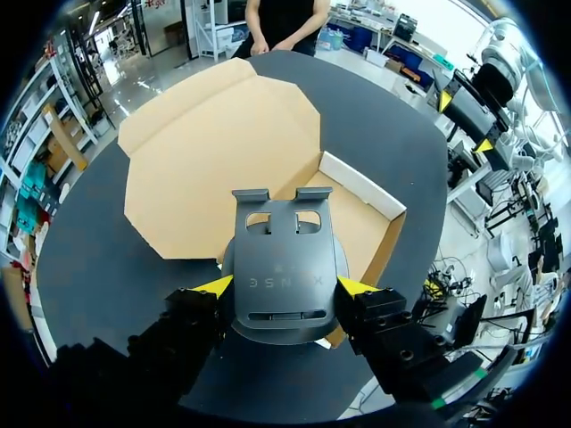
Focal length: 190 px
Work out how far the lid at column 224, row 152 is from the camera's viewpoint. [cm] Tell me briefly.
The camera sees the lid at column 224, row 152 at a depth of 17.7 cm.

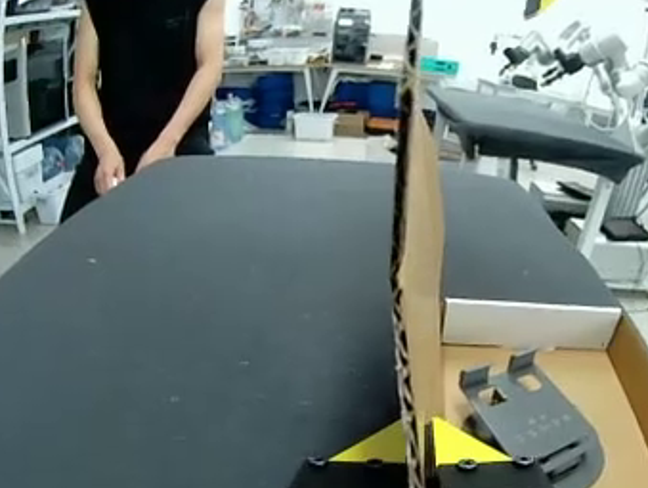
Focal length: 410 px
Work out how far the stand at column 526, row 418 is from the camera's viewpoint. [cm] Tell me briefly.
The camera sees the stand at column 526, row 418 at a depth of 18.9 cm.

